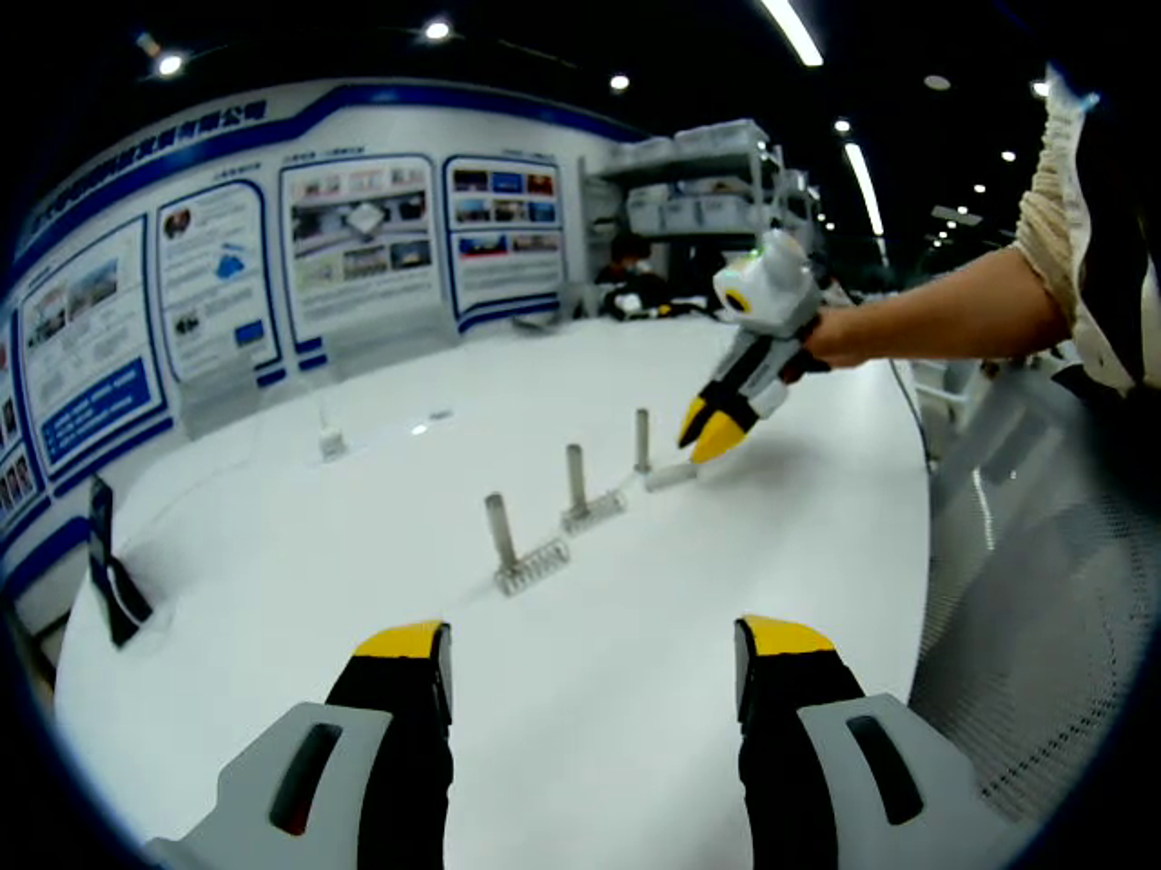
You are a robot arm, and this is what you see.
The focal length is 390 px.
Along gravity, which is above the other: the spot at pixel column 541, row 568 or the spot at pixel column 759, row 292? spot at pixel column 759, row 292
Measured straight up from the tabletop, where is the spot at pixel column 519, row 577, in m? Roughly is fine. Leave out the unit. 0.00
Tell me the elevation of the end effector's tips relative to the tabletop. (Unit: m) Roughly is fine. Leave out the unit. 0.08
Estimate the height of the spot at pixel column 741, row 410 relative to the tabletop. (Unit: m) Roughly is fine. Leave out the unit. 0.07
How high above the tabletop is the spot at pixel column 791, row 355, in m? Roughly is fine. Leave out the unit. 0.12
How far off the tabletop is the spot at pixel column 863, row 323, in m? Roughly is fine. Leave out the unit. 0.15
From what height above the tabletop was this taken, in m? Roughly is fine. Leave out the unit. 0.18
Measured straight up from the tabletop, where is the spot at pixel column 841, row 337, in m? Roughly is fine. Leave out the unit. 0.13
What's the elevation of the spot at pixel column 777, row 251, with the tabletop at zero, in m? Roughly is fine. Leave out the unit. 0.20
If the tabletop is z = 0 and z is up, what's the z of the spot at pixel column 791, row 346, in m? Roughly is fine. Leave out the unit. 0.12
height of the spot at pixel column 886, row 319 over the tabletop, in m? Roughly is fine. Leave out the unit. 0.15
